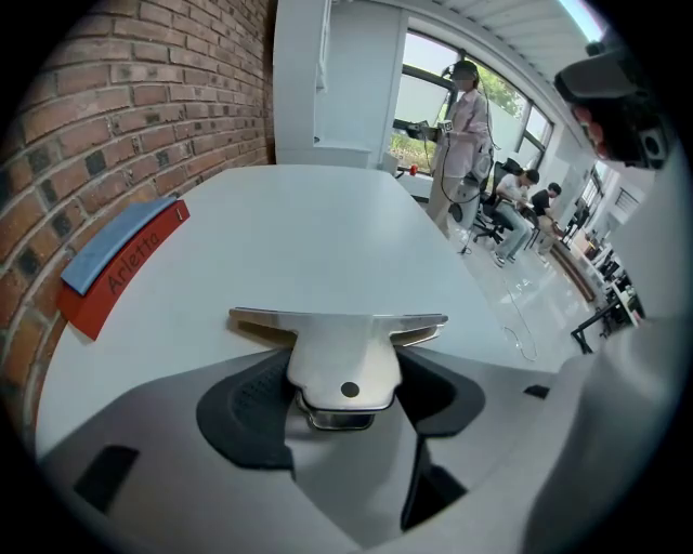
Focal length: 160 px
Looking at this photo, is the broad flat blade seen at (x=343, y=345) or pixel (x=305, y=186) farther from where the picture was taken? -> pixel (x=305, y=186)
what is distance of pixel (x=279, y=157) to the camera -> around 83.9 cm
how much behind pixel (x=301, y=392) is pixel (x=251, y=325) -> around 4.4 cm
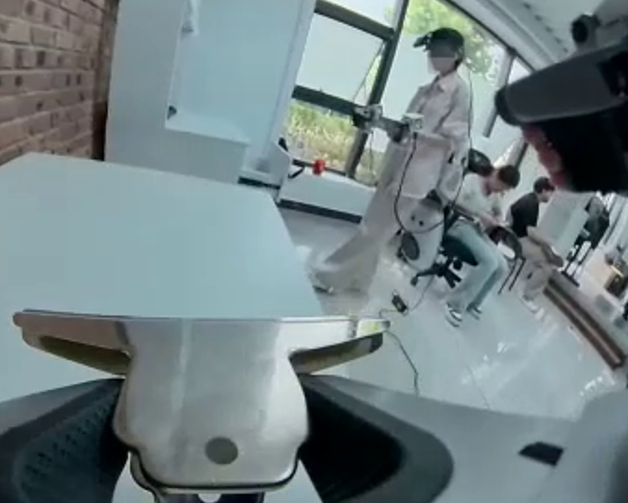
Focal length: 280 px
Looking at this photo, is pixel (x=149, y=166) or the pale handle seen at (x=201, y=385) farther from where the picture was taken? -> pixel (x=149, y=166)
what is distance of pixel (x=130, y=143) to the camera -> around 88.0 cm
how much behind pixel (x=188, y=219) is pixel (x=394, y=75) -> around 234.4 cm
